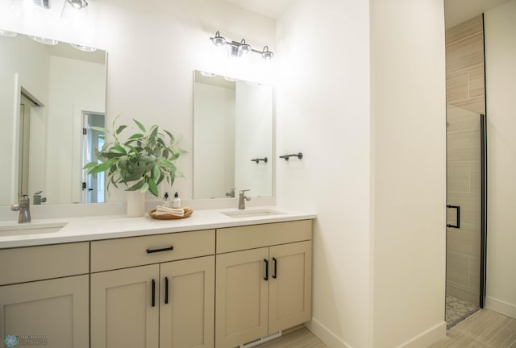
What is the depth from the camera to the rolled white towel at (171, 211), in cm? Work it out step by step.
Edges: (155, 210), (184, 211)
Actual span across the view: about 19.2 cm
Span in the image = sqrt((184 - 155)^2 + (211 - 210)^2) = 29 px
Focal length: about 230 px
Distance from the camera = focal length * actual span / span in the image = 230 * 19.2 / 29 = 152.3 cm
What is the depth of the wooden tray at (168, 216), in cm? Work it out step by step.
Edges: (149, 215), (192, 212)
Actual span across the view: about 28.3 cm
Span in the image = sqrt((192 - 149)^2 + (215 - 212)^2) = 43 px
Distance from the camera = focal length * actual span / span in the image = 230 * 28.3 / 43 = 151.4 cm
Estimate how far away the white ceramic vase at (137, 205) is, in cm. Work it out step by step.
Edges: (135, 190), (135, 217)
Actual span across the view: about 18.7 cm
Span in the image = 217 - 190 = 27 px
Distance from the camera = focal length * actual span / span in the image = 230 * 18.7 / 27 = 159.3 cm
